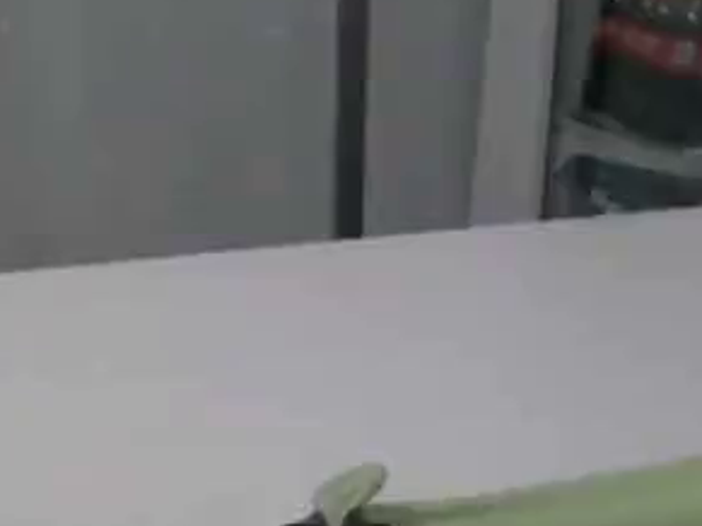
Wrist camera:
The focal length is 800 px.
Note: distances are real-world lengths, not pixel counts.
I'm wondering how far the spot at (x=312, y=435) is from the spot at (x=351, y=6). No need to be exact.
139 centimetres
whats closer to the camera the spot at (x=351, y=6) or the spot at (x=698, y=107)
the spot at (x=698, y=107)
Find the real distance, not the image one, between the spot at (x=587, y=288) and the spot at (x=389, y=433). No need to be exact.
23 centimetres
For the log: distance between the spot at (x=61, y=435) and the spot at (x=365, y=196)? No need to be exact.
144 centimetres
Check whether the distance from the camera to the spot at (x=365, y=196) is below 400 centimetres. Return a boolean.
true
At what distance from the camera does the spot at (x=61, y=435) appear? No need to be exact.
35 centimetres
which one closer to camera, the spot at (x=587, y=288) or the spot at (x=389, y=433)?
the spot at (x=389, y=433)
